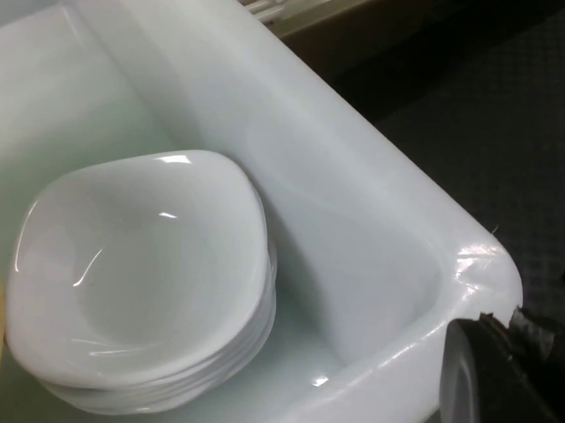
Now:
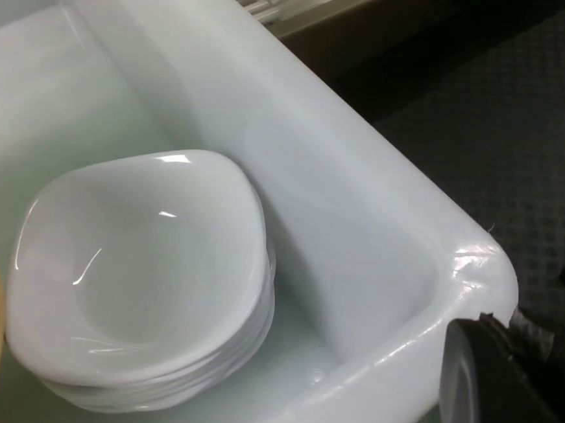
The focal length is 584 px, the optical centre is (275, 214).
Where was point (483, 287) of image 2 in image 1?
[487, 290]
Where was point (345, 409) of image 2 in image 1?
[348, 413]
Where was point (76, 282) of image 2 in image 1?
[76, 284]
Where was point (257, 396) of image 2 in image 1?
[259, 397]
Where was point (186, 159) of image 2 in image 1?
[187, 160]
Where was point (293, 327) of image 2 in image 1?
[294, 328]
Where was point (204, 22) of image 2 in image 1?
[204, 22]
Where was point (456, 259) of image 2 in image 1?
[459, 260]
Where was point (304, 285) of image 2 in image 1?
[305, 286]
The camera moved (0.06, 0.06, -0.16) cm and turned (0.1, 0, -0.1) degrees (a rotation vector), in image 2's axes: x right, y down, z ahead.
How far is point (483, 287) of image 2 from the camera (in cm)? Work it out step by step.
Match in image 1: (487, 290)
Lens distortion: small
With the camera's turn undone = (487, 290) rotated by (-0.1, 0, 0.1) degrees = (487, 291)
Disparity in x = 487 - 483 = 4 px, too small to triangulate
Estimated depth ≈ 18.6 cm
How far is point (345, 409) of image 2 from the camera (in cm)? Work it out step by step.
Match in image 1: (348, 413)
Lens distortion: small
With the camera's turn undone = (348, 413) rotated by (-0.1, 0, 0.1) degrees = (348, 414)
Disparity in y = 414 - 409 = 5 px, too small to triangulate
Estimated depth ≈ 16.7 cm
